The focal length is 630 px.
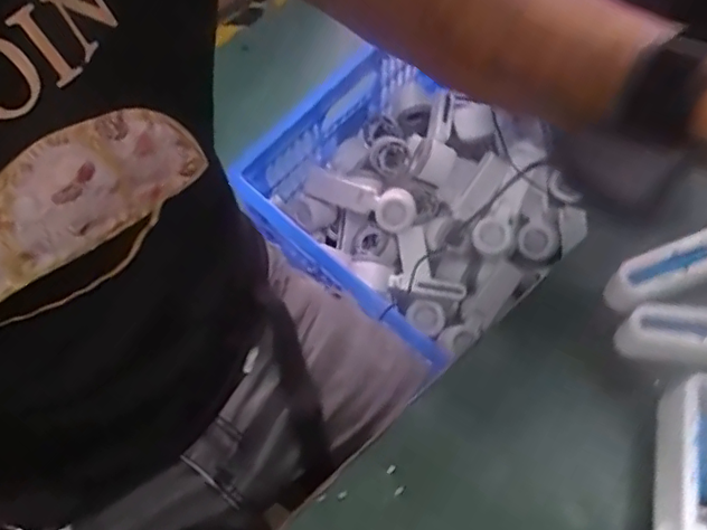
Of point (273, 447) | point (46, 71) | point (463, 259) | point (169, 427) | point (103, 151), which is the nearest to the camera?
point (46, 71)

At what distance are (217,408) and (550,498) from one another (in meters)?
0.242

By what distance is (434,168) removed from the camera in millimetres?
888

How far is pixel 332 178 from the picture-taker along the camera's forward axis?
2.901ft

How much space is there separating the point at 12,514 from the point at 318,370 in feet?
0.823

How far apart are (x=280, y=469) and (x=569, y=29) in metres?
0.388

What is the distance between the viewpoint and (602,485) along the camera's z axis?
35.7 centimetres

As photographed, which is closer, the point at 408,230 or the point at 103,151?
the point at 103,151

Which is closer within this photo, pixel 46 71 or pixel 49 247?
pixel 46 71

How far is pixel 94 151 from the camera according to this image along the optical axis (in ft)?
0.923

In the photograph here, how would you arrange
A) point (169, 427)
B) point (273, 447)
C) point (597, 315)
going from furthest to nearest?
point (273, 447)
point (169, 427)
point (597, 315)

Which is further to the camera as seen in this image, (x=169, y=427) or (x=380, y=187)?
(x=380, y=187)

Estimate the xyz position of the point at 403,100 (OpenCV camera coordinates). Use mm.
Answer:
(75, -250, 948)

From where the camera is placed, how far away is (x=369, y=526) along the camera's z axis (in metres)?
0.359

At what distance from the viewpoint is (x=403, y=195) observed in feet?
2.860

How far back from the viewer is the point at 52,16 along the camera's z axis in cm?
23.8

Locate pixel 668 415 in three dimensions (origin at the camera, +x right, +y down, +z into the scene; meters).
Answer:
(0.172, 0.082, 0.341)

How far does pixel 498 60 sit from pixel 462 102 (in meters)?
0.588

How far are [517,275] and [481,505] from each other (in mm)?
539

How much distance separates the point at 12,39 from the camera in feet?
0.765

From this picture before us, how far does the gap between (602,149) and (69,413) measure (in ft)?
1.181

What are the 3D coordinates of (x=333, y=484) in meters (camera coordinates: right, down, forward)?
(-0.011, 0.127, 0.363)

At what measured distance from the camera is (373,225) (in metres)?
0.881
